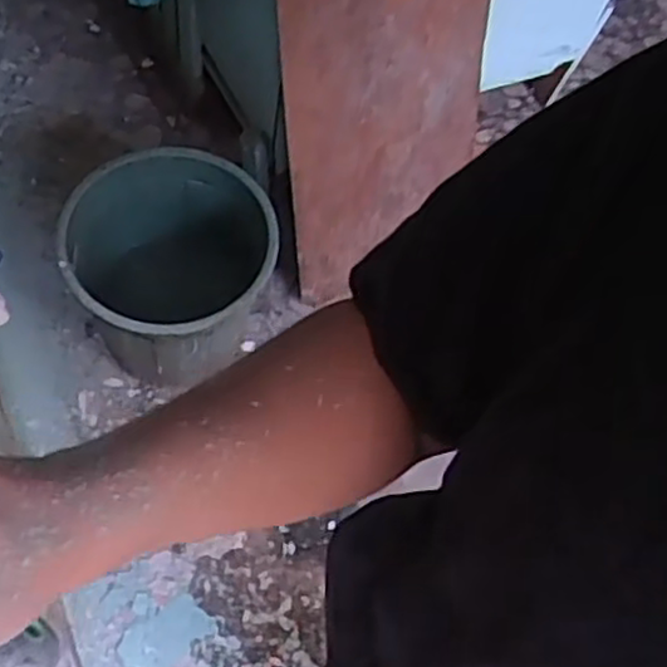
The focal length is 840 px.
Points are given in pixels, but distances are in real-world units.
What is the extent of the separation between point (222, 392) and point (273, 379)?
0.090 ft

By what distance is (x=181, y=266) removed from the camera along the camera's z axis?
162.6 cm

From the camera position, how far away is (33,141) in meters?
1.81

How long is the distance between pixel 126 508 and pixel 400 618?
0.21 metres

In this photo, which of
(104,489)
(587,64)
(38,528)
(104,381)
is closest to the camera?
(38,528)

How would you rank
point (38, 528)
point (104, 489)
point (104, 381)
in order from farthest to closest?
1. point (104, 381)
2. point (104, 489)
3. point (38, 528)

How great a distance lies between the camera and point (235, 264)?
167.7 cm

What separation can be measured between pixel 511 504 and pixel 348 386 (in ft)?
0.35

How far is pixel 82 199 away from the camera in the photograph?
4.531 ft

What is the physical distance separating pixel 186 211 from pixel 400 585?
1.17 meters

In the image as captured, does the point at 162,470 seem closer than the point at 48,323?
Yes

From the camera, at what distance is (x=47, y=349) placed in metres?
1.58

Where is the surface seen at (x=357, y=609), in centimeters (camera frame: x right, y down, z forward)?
(1.6, 20.4, 63.3)

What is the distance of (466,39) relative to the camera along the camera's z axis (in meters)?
1.49

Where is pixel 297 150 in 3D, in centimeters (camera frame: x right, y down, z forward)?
(-6.2, -30.0, 136.4)

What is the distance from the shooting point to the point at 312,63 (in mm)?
1254

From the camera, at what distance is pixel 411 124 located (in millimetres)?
1515

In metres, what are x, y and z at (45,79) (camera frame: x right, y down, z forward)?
(-0.668, -0.588, 1.881)

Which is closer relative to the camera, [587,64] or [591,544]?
[591,544]

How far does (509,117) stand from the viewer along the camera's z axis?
2037mm

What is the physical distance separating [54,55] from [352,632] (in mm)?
1691

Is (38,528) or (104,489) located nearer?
(38,528)

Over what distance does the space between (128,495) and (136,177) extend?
119.7 centimetres
